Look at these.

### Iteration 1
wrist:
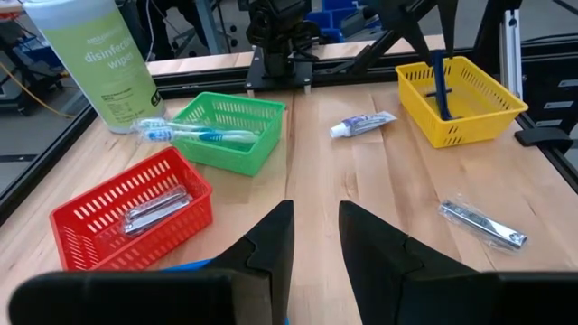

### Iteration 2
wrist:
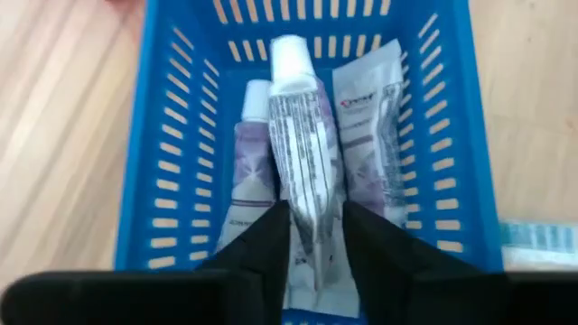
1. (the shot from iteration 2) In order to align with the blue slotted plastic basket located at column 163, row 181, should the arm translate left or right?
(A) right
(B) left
B

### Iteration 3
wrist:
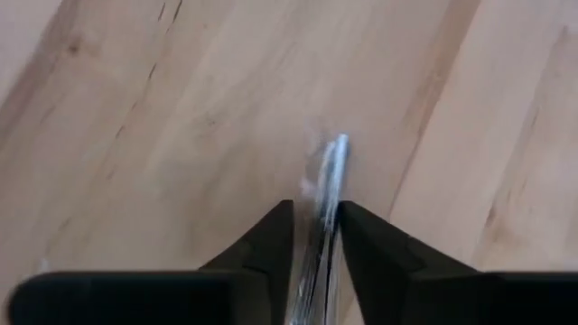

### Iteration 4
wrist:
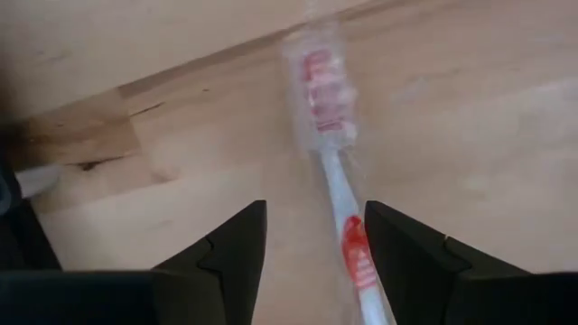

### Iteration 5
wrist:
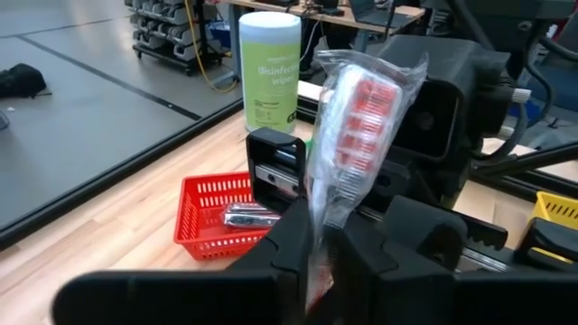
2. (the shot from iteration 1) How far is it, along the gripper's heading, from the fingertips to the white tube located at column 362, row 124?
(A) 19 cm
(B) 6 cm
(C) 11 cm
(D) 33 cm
D
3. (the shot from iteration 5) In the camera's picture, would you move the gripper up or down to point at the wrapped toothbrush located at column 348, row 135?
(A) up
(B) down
A
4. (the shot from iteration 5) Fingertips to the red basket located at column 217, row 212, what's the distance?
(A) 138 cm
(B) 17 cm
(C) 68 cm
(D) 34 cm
D
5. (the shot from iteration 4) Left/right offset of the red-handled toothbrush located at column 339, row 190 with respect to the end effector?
right by 1 cm
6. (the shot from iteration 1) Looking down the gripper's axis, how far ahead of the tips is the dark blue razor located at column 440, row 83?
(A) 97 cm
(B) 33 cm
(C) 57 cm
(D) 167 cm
B
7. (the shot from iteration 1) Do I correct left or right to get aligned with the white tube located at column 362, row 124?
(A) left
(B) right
B
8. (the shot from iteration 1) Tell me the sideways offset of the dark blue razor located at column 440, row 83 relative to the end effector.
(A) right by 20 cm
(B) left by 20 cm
A
